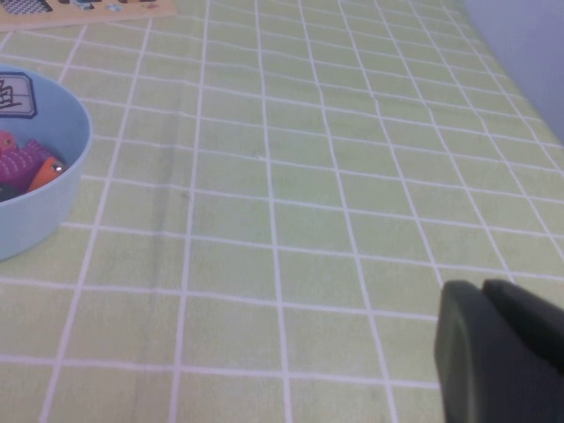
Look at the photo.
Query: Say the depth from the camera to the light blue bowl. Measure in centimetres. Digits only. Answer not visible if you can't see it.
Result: 24.8
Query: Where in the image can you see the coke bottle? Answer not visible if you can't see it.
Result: not visible
